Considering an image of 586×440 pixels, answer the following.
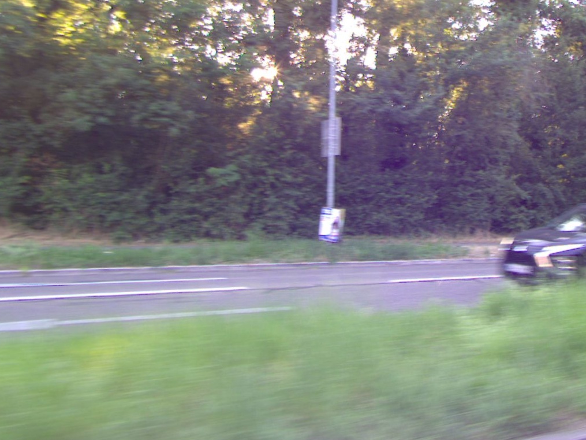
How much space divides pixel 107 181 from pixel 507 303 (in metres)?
14.1

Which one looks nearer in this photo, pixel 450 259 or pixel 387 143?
pixel 450 259

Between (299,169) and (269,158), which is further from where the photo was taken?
(299,169)

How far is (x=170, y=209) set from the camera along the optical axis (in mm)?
18192

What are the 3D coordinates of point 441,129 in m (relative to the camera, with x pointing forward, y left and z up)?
(20.45, -5.49, 3.25)

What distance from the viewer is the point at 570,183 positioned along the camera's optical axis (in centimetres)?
2426

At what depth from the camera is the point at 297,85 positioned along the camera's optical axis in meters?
19.0

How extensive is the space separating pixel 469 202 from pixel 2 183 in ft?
52.6

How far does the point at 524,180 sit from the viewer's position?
24.0 meters

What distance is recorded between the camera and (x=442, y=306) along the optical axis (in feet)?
20.9

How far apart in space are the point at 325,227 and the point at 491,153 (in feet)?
35.5

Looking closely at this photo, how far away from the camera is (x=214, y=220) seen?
1863 centimetres

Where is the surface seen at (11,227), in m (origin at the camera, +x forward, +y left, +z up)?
(17.33, 7.62, -0.18)

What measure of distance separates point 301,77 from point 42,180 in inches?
323

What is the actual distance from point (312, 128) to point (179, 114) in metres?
4.47

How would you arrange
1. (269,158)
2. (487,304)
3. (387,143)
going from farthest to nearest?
(387,143) > (269,158) > (487,304)

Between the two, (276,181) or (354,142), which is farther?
(354,142)

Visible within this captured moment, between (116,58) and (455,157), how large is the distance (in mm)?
12450

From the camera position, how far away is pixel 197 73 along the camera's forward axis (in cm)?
1653

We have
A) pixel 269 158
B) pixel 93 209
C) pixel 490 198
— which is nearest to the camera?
pixel 93 209

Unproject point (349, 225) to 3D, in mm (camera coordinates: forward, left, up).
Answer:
(20904, -2112, -181)

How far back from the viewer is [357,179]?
68.1 ft

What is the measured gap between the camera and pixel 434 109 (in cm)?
1894
